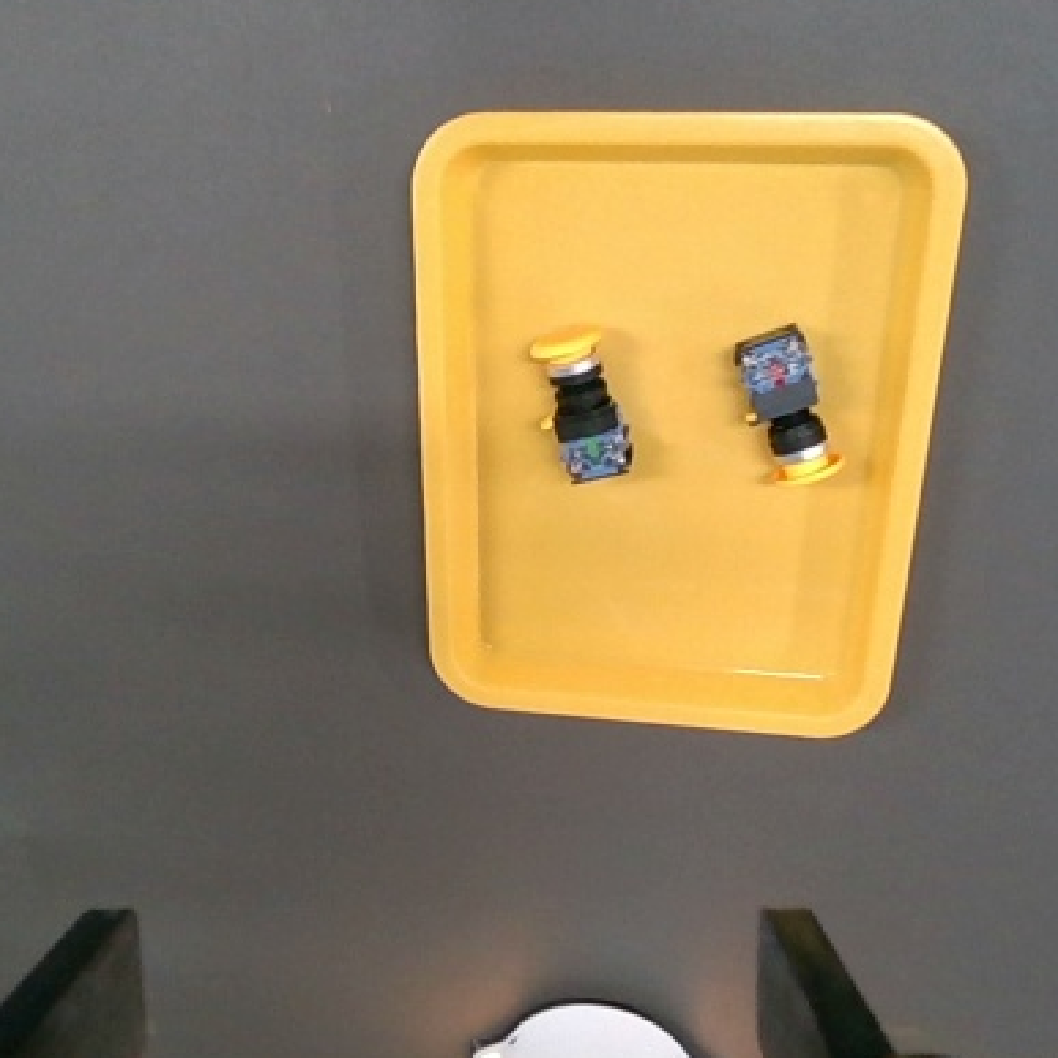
### What's the minimum gripper opening that fits around the yellow tray? Use centimeters. Format: JSON
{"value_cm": 26.4}

### Report the depth value at the yellow tray. Use centimeters. Format: JSON
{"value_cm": 61.9}

